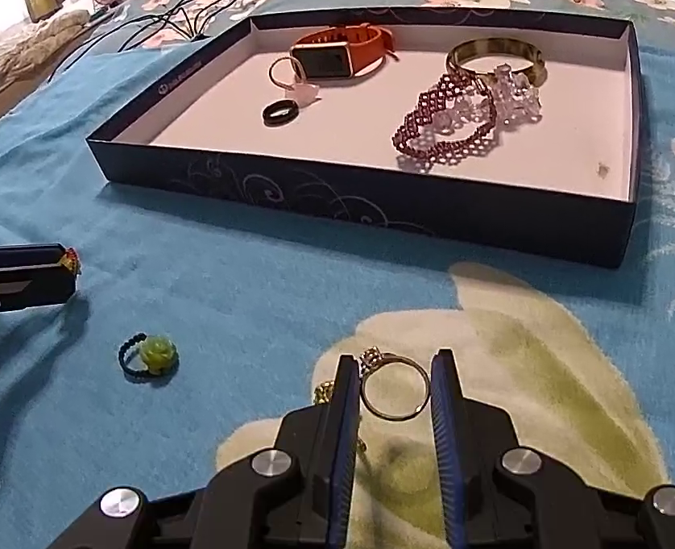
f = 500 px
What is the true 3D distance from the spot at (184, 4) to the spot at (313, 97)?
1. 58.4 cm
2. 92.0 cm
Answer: 2.
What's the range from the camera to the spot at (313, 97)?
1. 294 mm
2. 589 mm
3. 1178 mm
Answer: 1.
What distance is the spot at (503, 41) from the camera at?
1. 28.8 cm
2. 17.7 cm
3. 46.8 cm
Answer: 1.
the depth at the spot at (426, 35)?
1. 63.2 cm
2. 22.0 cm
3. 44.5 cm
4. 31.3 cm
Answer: 4.
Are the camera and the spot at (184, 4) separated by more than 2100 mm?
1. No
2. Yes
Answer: 1.
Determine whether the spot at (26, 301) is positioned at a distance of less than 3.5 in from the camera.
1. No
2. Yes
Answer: 1.
